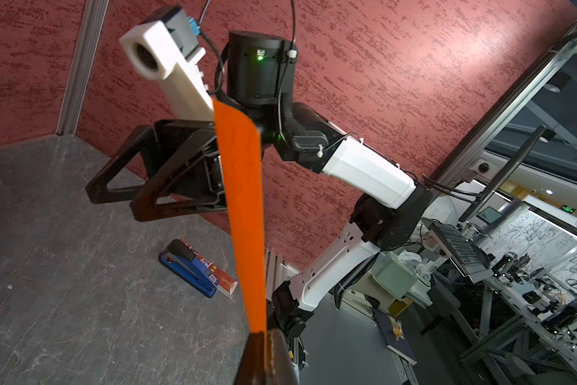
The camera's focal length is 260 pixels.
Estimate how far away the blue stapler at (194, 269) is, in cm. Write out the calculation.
Physical span ≈ 14.4 cm
Edges: (167, 249), (216, 286)
Apparent span = sqrt((216 - 167)^2 + (286 - 249)^2) = 61 px
Distance from the camera = focal length * physical span / apparent span = 260 * 14.4 / 61 = 61.4 cm
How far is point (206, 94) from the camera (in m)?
0.222
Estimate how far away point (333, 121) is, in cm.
72.6
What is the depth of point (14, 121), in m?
0.639
